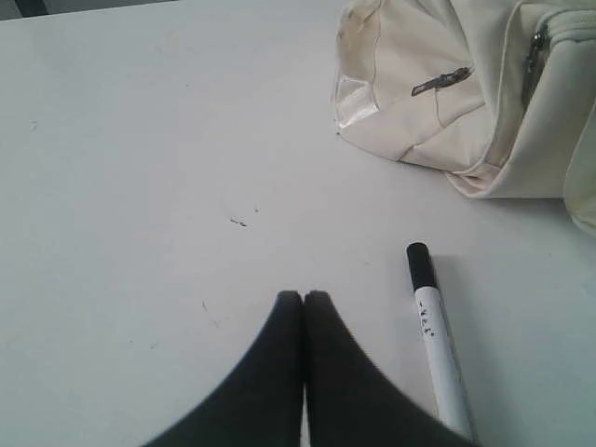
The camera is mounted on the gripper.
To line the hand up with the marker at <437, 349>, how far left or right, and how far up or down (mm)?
Right by 65 mm, down by 70 mm.
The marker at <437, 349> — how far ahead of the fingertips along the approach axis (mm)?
80 mm.
